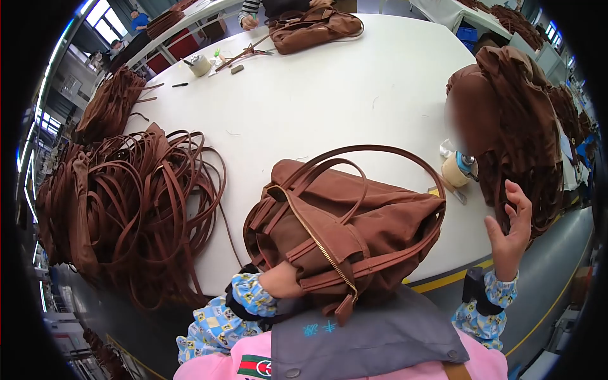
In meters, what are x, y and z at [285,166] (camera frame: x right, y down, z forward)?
(-0.060, -0.068, 0.465)

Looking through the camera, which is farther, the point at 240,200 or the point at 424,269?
the point at 240,200

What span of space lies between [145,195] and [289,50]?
2.329 feet

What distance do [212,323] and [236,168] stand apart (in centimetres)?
44.5

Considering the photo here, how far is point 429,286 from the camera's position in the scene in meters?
0.402

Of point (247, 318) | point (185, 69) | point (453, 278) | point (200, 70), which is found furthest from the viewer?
point (185, 69)

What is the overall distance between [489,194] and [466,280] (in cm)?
35.2

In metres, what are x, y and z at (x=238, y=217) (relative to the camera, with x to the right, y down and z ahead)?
(-0.198, 0.063, 0.506)

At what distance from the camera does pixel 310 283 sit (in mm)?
192

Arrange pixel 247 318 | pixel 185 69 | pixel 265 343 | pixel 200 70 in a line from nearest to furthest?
pixel 265 343 → pixel 247 318 → pixel 200 70 → pixel 185 69

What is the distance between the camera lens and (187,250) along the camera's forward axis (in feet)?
1.470

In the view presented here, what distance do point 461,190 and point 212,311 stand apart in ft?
2.107

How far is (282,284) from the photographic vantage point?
0.218 meters

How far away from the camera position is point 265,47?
1003 mm

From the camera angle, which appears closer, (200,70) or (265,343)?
(265,343)

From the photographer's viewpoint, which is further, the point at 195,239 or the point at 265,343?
the point at 195,239

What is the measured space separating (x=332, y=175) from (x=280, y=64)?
0.541m

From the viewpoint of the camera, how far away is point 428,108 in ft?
1.700

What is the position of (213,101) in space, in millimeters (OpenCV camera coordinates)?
(-390, -373, 645)

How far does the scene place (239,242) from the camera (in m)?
0.482

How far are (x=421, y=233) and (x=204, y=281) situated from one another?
54.2cm

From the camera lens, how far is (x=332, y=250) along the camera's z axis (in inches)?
7.74

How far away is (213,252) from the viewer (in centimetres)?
48.1
